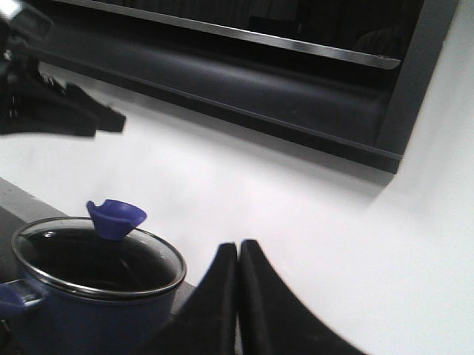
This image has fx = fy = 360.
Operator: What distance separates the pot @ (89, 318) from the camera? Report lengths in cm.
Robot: 31.0 cm
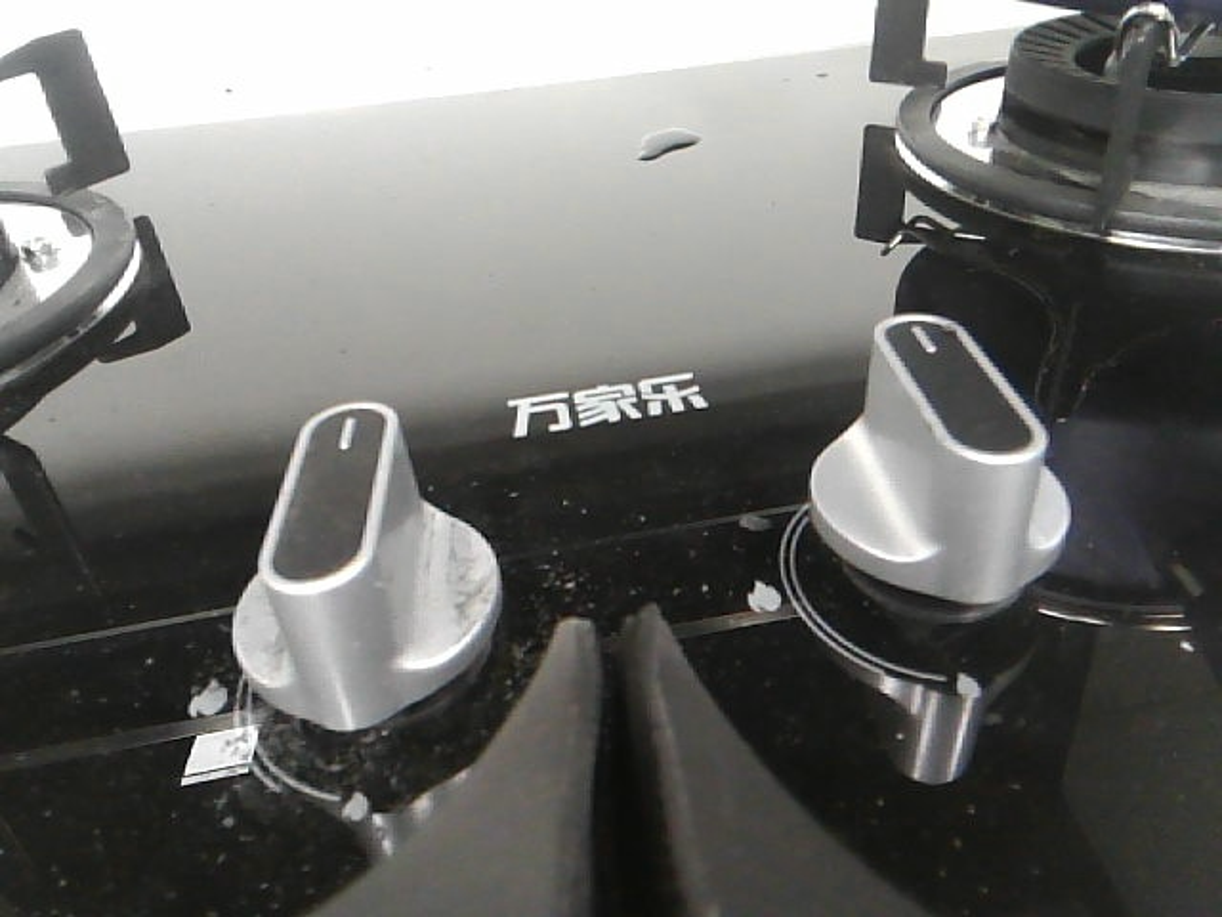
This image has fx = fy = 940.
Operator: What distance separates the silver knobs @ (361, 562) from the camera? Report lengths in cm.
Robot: 13.0 cm
